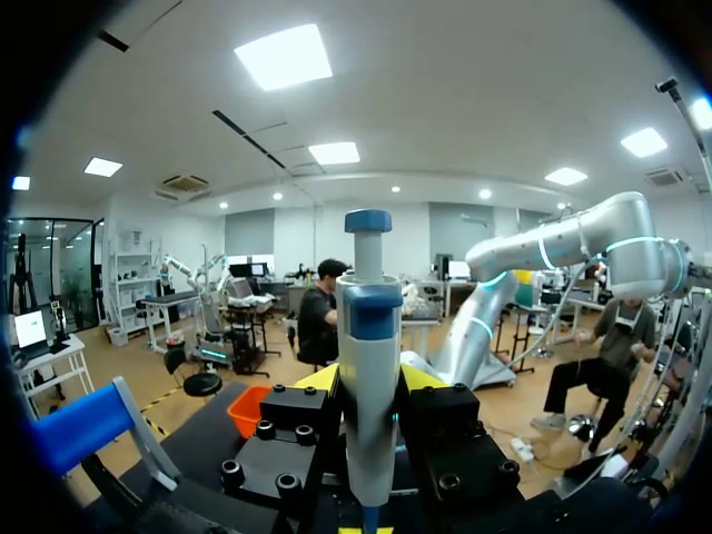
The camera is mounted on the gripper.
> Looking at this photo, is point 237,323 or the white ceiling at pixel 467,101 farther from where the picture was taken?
Point 237,323
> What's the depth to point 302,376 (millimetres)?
~2249 mm
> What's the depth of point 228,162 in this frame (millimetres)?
~2619 mm
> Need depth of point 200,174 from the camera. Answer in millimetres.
~2733 mm
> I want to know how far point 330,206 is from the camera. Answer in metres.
~5.100 m
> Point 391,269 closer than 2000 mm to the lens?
No
